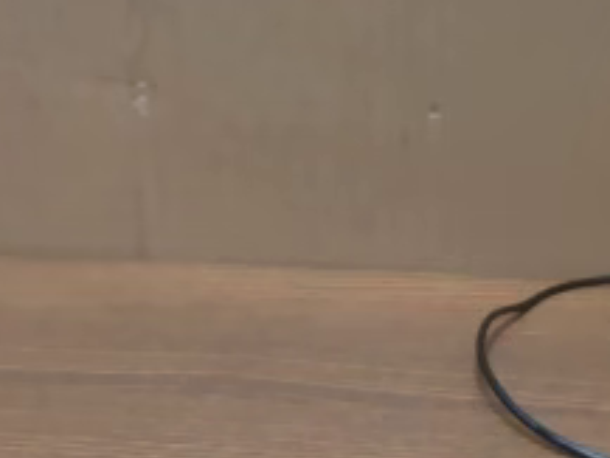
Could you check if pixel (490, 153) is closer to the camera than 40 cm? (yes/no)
no

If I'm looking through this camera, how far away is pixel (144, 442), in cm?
43.7

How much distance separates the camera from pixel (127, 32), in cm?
60.0

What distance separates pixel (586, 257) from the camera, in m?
0.615

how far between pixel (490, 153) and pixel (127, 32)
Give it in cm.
24.4

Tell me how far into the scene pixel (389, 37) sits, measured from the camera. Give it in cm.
58.2

